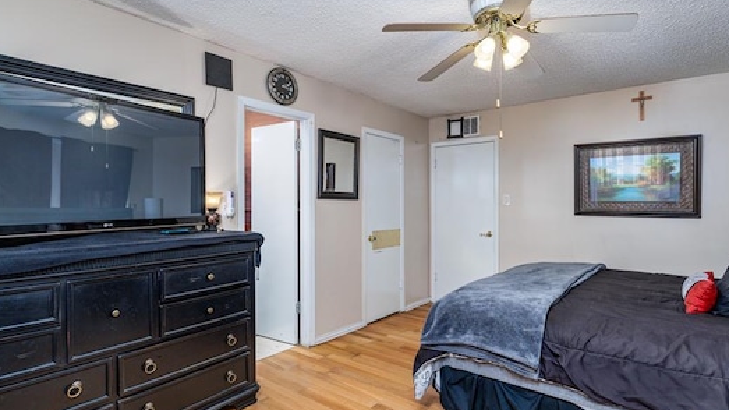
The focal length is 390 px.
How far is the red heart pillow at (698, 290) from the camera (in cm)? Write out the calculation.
Endpoints: (701, 272), (701, 314)
True span ≈ 20.6 cm
Span in pixels = 314 − 272 = 42 px
Distance = focal length × true span / span in pixels = 390 × 20.6 / 42 = 191.3 cm
